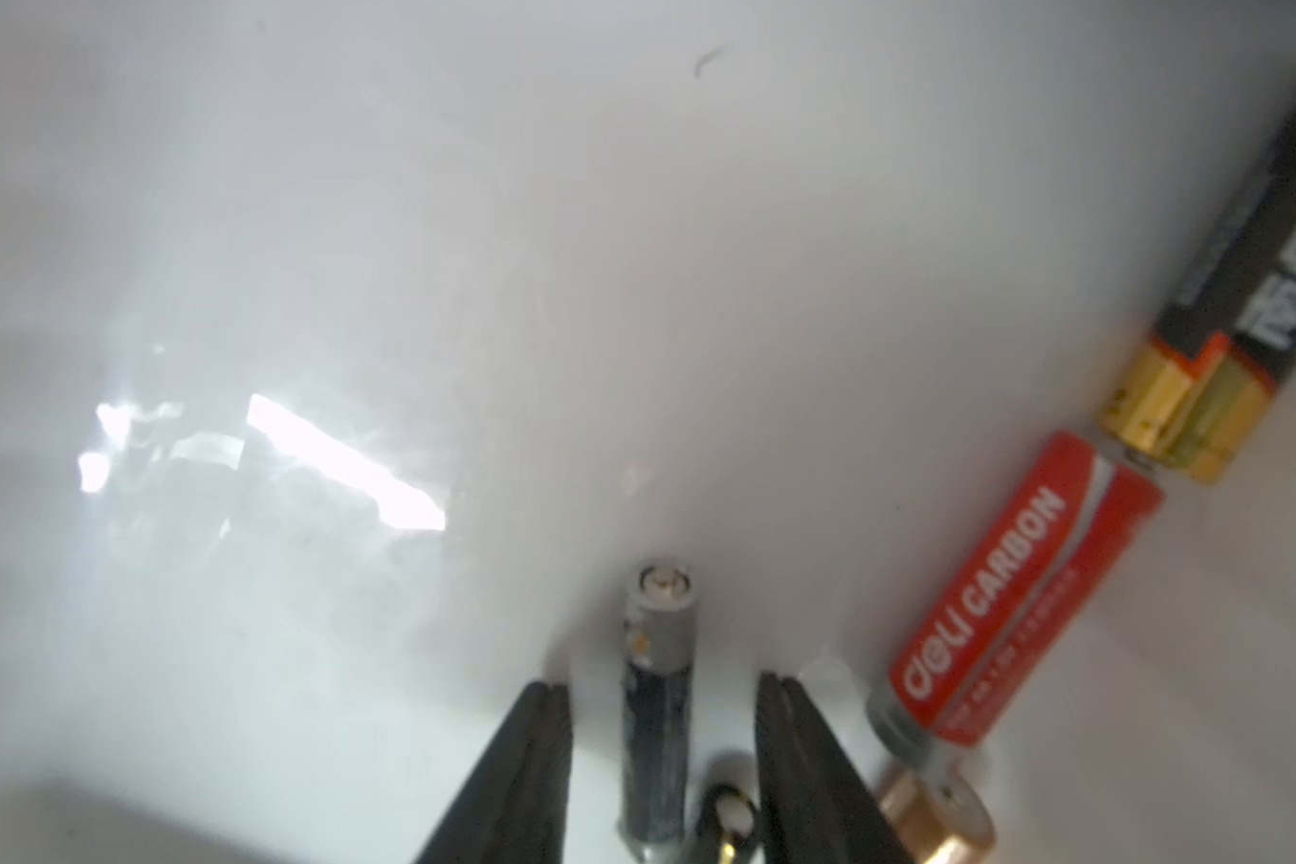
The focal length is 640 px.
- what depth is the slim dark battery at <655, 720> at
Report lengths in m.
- It's about 0.090 m away.
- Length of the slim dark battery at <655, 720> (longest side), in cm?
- Best guess, 4.5 cm.
